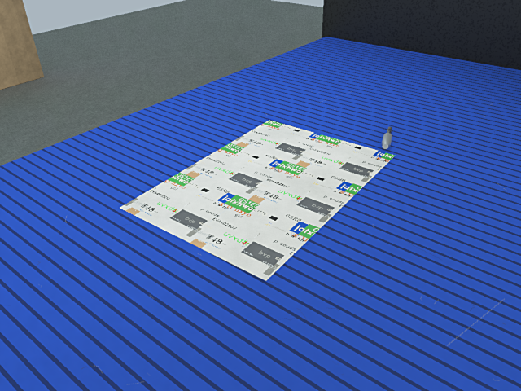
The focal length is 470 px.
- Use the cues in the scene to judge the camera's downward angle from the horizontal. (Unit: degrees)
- 33°
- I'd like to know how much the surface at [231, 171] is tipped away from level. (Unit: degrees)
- 0°
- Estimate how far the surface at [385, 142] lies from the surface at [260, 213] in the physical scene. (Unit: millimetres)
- 225 millimeters
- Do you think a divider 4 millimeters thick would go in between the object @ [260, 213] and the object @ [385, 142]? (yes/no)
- yes
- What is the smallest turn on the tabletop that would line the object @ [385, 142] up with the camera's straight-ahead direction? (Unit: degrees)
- 20°
